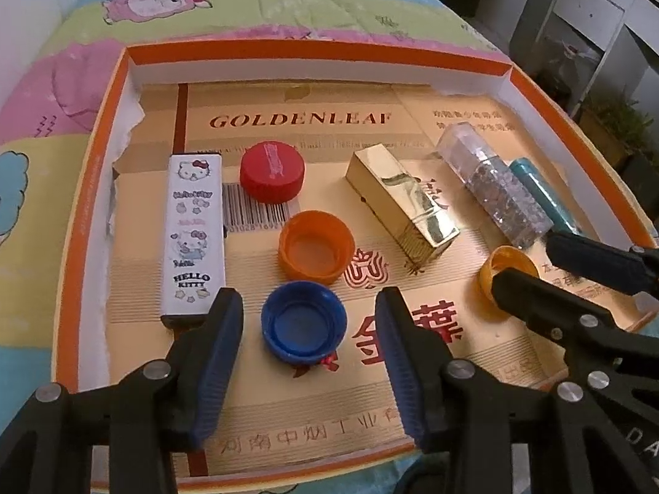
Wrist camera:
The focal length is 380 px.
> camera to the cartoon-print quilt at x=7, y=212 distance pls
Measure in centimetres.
14.8cm
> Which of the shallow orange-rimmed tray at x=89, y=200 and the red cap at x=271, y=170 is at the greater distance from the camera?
the red cap
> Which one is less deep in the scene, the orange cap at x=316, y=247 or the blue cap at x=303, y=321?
the blue cap
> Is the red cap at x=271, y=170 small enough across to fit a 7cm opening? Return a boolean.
true
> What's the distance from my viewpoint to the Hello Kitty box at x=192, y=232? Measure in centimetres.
14.3cm
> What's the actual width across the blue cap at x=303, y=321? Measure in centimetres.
3.0cm
